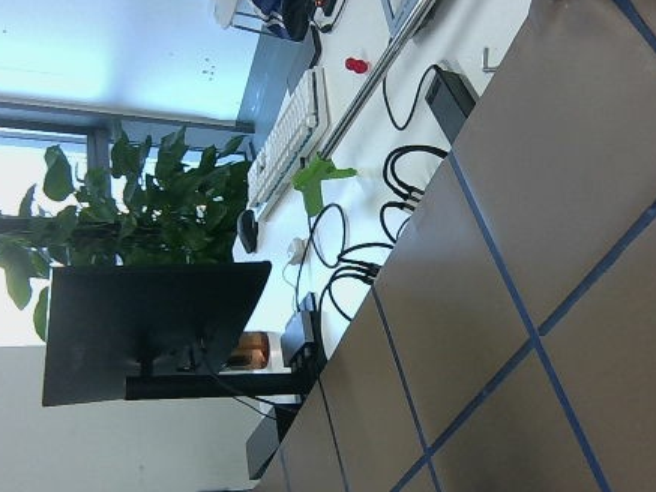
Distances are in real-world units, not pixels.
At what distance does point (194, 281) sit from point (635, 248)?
0.686 m

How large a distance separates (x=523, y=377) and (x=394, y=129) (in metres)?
0.553

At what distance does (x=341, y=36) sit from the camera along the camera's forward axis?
4.462 feet

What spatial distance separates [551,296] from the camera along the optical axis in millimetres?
623

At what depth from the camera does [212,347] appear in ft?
3.942

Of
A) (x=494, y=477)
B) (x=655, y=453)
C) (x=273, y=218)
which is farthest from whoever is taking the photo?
(x=273, y=218)

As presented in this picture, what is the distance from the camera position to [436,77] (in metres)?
0.946

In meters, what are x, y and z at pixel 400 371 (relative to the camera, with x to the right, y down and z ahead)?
(0.097, 0.169, 0.929)

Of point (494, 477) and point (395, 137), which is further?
point (395, 137)

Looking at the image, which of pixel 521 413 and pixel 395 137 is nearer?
pixel 521 413

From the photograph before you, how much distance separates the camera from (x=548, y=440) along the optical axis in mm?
628

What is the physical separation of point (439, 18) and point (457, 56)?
0.083m

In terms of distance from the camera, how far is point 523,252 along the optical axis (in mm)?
666

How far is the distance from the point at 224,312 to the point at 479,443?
0.518 meters

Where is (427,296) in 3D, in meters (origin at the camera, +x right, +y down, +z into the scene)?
(0.125, 0.063, 0.867)

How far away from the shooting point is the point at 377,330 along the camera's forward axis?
1.007 m

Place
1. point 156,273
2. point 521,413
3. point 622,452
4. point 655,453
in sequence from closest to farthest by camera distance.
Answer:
point 655,453
point 622,452
point 521,413
point 156,273

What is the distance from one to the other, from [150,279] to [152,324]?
0.378 ft

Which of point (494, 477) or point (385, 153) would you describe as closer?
point (494, 477)

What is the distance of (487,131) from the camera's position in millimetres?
730

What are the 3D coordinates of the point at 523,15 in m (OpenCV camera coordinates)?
(0.224, -0.266, 0.783)

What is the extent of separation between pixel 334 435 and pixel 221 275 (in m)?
0.364

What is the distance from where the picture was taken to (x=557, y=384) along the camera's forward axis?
0.612 meters
